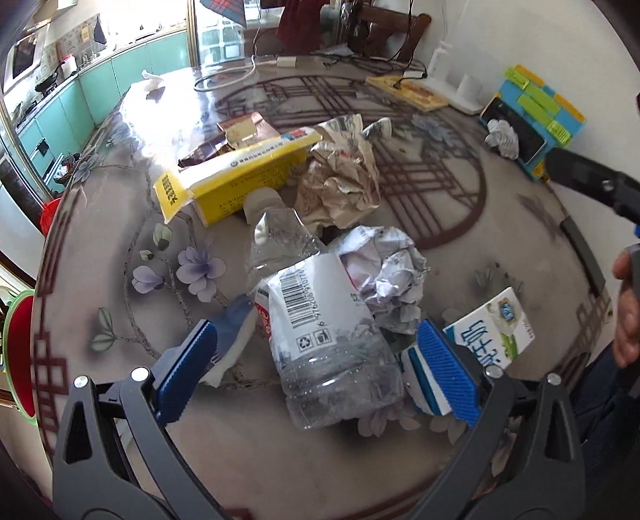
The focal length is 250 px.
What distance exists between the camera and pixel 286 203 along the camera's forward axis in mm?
224

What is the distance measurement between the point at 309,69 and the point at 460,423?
63.3cm

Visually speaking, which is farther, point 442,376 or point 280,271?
point 280,271

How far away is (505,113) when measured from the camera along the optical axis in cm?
34.2

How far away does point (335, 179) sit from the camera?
0.572 feet

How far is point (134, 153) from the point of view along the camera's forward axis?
254mm

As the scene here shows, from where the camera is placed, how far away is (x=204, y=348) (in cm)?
9.3

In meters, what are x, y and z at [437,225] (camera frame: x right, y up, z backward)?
(0.121, 0.026, -0.231)

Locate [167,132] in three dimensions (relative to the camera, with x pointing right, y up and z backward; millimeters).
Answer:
(-221, 173, -280)

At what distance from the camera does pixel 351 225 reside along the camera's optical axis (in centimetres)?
17.2

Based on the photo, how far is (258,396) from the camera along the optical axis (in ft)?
0.456

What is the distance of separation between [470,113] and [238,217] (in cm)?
54.7

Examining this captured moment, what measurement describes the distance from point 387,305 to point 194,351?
0.368ft

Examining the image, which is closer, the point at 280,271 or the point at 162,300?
the point at 280,271

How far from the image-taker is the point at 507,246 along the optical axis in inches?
9.06

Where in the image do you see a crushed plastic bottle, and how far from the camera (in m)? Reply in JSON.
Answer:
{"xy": [320, 320], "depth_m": 0.111}

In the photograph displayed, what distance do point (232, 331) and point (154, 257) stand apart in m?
0.099

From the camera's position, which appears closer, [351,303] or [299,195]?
[351,303]
